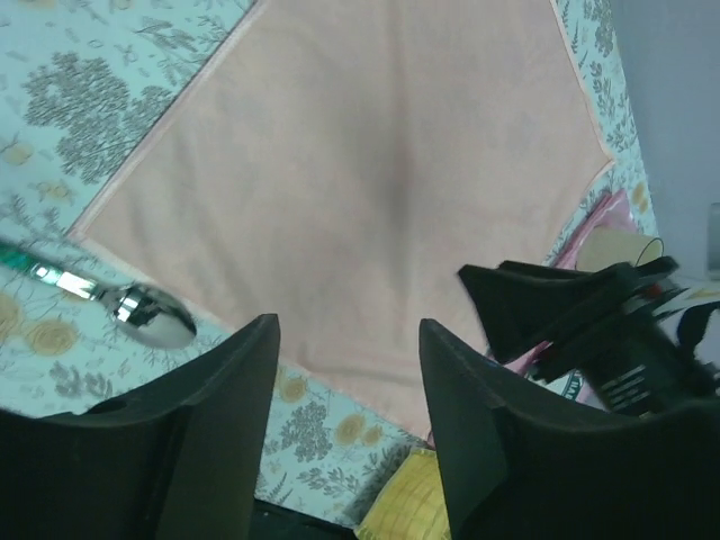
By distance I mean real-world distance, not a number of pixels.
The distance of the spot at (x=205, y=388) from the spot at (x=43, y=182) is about 0.262 m.
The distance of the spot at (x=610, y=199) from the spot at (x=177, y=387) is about 0.714 m.
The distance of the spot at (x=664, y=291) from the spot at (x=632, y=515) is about 0.251 m.
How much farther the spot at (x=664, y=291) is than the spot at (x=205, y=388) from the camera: 0.161 m.
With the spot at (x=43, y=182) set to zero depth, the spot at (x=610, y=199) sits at 0.376 m.
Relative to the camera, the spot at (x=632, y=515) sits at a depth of 0.043 m.
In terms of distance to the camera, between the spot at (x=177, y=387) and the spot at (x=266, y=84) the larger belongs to the spot at (x=266, y=84).
